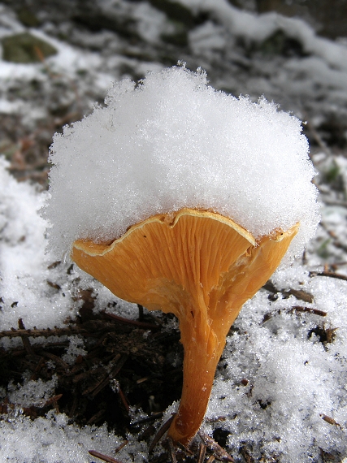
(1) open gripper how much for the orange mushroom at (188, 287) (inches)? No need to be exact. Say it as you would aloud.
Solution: two inches
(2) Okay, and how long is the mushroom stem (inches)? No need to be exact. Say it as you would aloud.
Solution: one inch
